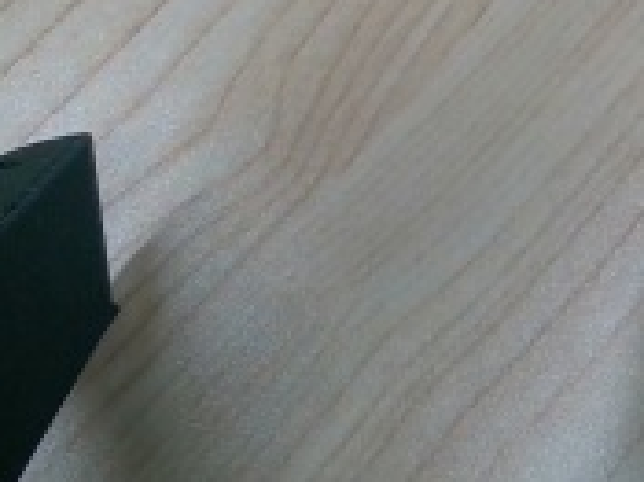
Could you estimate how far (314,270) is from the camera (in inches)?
4.06

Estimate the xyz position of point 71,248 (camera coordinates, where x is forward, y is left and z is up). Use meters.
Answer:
(0.085, 0.026, -0.001)

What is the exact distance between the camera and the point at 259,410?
0.097 metres

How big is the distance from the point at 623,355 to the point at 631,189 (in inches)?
0.89

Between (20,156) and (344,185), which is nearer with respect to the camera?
(20,156)

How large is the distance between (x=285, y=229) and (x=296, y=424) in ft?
0.081

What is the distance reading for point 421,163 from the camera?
0.353 feet

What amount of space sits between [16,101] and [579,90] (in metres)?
0.080

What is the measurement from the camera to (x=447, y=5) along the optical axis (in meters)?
0.117

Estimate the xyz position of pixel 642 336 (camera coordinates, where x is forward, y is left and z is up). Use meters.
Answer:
(0.098, -0.040, -0.012)

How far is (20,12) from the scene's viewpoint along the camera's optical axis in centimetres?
12.0

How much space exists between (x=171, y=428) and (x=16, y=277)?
0.101 ft

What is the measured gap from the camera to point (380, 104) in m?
0.111

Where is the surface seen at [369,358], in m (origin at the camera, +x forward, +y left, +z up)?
(0.099, -0.006, -0.014)

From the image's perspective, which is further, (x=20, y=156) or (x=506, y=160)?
(x=506, y=160)

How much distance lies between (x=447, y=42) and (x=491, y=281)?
37 millimetres

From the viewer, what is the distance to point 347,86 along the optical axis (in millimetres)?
113

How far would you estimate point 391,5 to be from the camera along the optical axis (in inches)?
4.61

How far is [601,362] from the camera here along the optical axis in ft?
0.317
